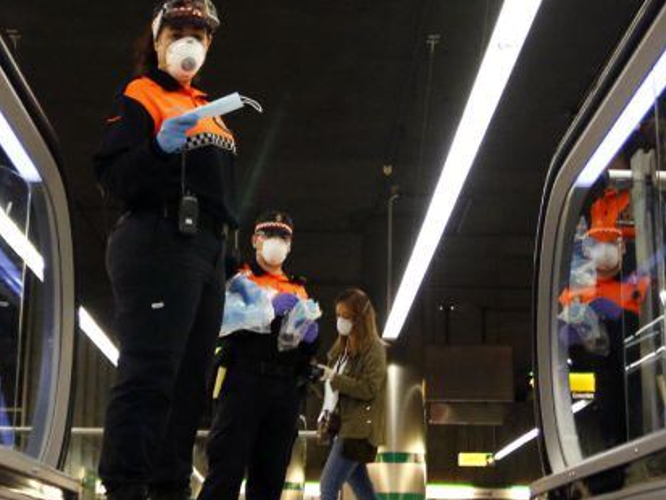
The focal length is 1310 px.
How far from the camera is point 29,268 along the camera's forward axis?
5269 millimetres

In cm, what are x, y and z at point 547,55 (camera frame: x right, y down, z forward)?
(218, -198, 1324)

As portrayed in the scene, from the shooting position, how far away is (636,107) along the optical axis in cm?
427

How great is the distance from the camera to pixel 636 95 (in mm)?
4200

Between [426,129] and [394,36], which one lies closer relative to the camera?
[394,36]

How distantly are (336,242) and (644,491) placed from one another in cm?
1777

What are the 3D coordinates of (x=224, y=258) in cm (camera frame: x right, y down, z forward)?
(-40, 3, 487)

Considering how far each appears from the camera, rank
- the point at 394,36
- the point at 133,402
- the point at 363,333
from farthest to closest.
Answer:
the point at 394,36
the point at 363,333
the point at 133,402

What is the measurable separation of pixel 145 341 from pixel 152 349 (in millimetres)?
35

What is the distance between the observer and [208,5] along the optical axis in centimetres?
469

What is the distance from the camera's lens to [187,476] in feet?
17.0

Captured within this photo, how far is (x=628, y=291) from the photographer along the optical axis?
4.75m

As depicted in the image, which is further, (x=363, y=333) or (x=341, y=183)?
(x=341, y=183)

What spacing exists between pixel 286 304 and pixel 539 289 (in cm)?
113

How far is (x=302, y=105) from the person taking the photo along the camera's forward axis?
48.1 feet

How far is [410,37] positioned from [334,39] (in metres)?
0.75

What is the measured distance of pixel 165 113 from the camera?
14.5 feet

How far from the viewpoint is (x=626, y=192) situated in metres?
4.66

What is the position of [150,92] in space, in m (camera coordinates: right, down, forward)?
(-0.62, -0.54, 4.46)

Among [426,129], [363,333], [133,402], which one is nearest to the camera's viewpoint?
[133,402]

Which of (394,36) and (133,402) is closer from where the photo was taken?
(133,402)

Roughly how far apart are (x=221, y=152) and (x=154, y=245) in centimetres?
44

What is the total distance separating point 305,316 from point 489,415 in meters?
18.1
